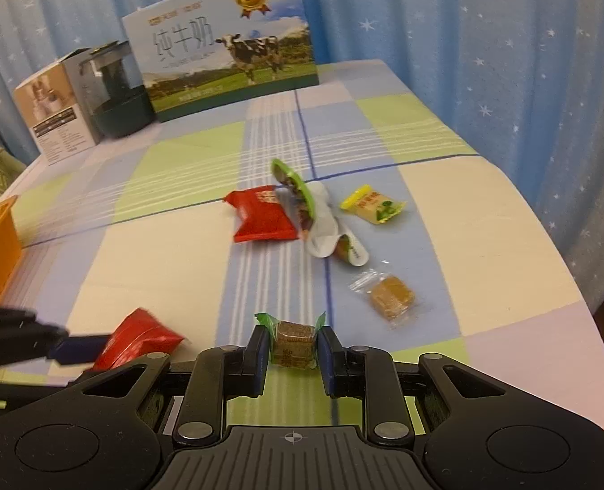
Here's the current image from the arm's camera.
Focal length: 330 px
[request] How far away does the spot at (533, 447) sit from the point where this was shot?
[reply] Close to 0.043 meters.
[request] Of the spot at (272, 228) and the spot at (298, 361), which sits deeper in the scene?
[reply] The spot at (272, 228) is the more distant one.
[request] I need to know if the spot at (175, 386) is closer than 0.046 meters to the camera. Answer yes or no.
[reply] no
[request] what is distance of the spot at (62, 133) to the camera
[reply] 0.480 meters or so.
